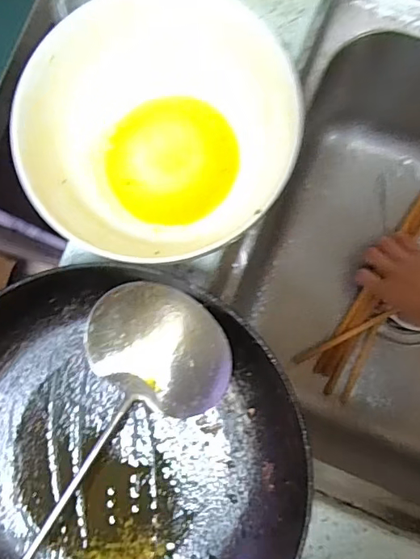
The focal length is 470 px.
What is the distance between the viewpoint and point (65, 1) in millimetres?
332

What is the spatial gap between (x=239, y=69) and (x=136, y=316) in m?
0.185

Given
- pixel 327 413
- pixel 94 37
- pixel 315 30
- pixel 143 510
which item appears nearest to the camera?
pixel 94 37

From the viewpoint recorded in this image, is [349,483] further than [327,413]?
No

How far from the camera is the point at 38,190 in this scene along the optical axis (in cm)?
31.8

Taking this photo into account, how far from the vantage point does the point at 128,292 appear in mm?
333

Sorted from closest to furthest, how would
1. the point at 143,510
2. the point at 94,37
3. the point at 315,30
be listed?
the point at 94,37
the point at 143,510
the point at 315,30

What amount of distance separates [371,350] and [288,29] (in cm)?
36.0

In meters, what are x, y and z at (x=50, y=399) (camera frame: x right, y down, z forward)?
(-0.119, 0.089, 0.354)

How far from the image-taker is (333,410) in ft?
1.783

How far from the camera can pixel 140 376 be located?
345 millimetres

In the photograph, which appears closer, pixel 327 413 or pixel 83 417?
pixel 83 417

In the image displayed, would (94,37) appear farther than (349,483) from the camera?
No

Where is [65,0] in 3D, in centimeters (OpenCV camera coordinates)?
(-10.3, -19.9, 33.2)

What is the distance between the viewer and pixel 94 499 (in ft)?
1.136

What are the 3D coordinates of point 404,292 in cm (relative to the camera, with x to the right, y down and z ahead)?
(20.1, 1.4, 49.1)

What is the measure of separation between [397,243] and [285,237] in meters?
0.125

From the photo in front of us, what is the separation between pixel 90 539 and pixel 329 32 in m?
0.442

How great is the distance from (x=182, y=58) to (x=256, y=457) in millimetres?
284

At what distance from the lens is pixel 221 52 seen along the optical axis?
0.318 meters

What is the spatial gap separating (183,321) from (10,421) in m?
0.150

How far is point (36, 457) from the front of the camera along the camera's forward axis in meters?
0.352

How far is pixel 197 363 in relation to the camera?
33.6 centimetres
